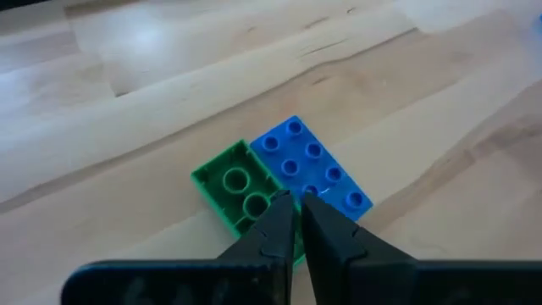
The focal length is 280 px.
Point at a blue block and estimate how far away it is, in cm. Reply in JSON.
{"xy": [289, 148], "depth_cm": 14.2}
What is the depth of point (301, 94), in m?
0.18
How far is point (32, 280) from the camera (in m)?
0.12
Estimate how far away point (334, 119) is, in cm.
17.9
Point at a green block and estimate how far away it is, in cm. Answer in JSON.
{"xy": [238, 185], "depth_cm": 13.2}
